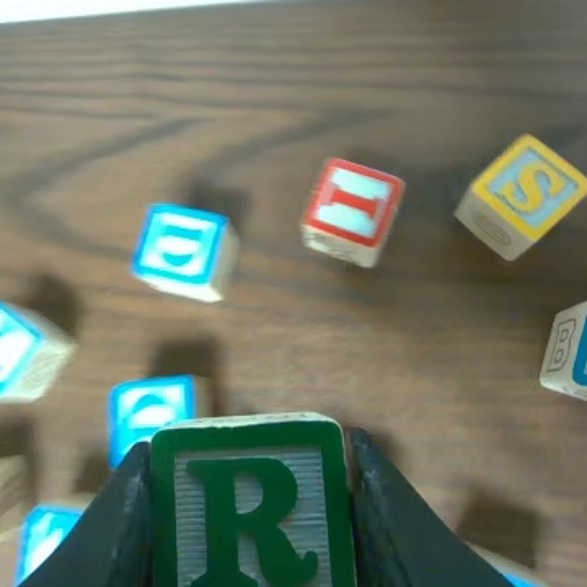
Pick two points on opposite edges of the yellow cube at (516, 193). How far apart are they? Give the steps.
Real size ≈ 3.1 cm
Edge pixels: (489, 165), (551, 228)
Size in the image = √((551 - 489)² + (228 - 165)²) = 88 px
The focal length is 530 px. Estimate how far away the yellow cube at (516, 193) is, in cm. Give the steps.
Depth = focal length · real size / size in the image = 530 · 3.1 / 88 = 18.7 cm
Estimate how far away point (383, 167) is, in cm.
23.2
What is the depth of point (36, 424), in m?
0.238
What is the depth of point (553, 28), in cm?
23.1
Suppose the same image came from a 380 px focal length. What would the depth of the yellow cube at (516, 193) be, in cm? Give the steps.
Depth = focal length · real size / size in the image = 380 · 3.1 / 88 = 13.4 cm
